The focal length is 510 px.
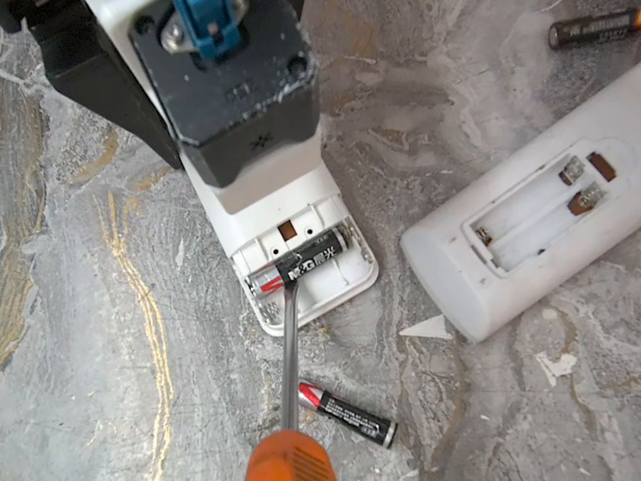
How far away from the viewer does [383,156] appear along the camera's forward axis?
9.24 inches

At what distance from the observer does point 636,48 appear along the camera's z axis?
0.24 metres

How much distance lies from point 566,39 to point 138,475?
9.96 inches

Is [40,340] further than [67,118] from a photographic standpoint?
No

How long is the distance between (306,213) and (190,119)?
11.0cm

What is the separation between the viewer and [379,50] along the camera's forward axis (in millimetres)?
252

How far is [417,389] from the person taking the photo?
0.20 metres

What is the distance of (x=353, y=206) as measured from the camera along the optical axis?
228 mm

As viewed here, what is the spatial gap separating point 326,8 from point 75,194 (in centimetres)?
14.6

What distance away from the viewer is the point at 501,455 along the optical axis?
0.19 meters

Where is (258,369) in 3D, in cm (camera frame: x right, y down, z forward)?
(-2.7, 5.1, 20.8)

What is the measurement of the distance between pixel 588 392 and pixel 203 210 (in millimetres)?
172

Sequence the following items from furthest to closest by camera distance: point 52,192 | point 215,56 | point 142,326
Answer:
1. point 52,192
2. point 142,326
3. point 215,56

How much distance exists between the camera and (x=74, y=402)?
20.8 cm

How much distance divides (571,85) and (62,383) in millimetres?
252

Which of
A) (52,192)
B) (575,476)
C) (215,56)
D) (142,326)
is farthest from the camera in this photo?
(52,192)

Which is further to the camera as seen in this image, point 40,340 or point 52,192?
point 52,192

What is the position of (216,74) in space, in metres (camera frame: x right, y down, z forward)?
(-0.022, -0.031, 0.107)

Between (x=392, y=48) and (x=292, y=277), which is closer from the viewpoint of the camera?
(x=292, y=277)

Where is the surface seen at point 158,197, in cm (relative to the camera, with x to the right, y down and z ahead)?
(-7.6, -1.7, 23.6)

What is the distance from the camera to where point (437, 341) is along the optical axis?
0.21 metres

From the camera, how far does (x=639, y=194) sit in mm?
201

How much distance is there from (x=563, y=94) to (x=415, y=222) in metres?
0.08
